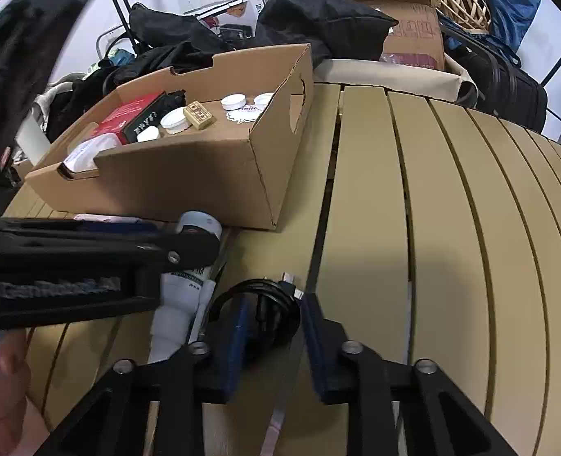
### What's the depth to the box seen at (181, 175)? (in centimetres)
13.0 centimetres

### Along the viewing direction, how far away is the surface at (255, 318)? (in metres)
0.122 metres

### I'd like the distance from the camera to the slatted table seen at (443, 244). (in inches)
5.4 inches

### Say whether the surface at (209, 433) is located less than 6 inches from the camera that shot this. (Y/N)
Y

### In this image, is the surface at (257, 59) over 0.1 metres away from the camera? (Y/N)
Y

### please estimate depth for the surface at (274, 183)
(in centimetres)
14.6 centimetres

